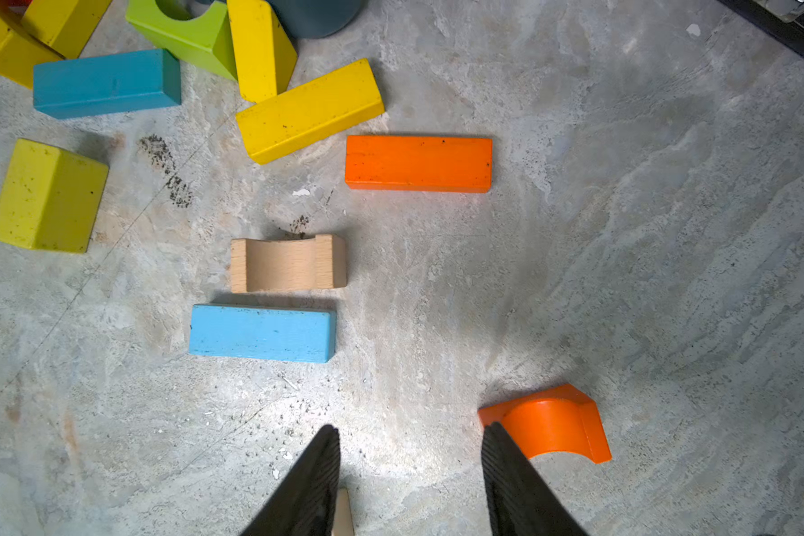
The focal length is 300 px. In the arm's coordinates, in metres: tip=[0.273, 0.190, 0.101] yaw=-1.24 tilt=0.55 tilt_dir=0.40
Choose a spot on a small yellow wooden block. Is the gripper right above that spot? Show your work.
Small yellow wooden block: pixel (338, 100)
Spot straight below the gripper: (407, 366)
Error right in the picture ≈ -0.045 m
Error up in the picture ≈ 0.156 m
Picture right, in the arm's axes = (cos(yaw), sin(yaw)) = (cos(-1.24), sin(-1.24)) = (0.325, -0.946)
Picture up, in the arm's axes = (-sin(yaw), cos(yaw)) = (0.946, 0.325)
Move = error right × picture right + error up × picture up = -0.045 × (0.325, -0.946) + 0.156 × (0.946, 0.325) = (0.133, 0.093) m
New position = tip + move = (0.273, 0.190) + (0.133, 0.093) = (0.406, 0.283) m
Distance to move = √(0.133² + 0.093²) = 0.162 m
Lined up (within 0.02 m)? 0.162 ≥ 0.02, so no
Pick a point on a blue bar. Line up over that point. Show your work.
Blue bar: pixel (131, 81)
Spot straight below the gripper: (407, 366)
Error right in the picture ≈ -0.181 m
Error up in the picture ≈ 0.169 m
Picture right, in the arm's axes = (cos(yaw), sin(yaw)) = (cos(-1.24), sin(-1.24)) = (0.325, -0.946)
Picture up, in the arm's axes = (-sin(yaw), cos(yaw)) = (0.946, 0.325)
Move = error right × picture right + error up × picture up = -0.181 × (0.325, -0.946) + 0.169 × (0.946, 0.325) = (0.101, 0.226) m
New position = tip + move = (0.273, 0.190) + (0.101, 0.226) = (0.374, 0.416) m
Distance to move = √(0.101² + 0.226²) = 0.248 m
Lined up to begin with (within 0.02 m)? 0.248 ≥ 0.02, so no
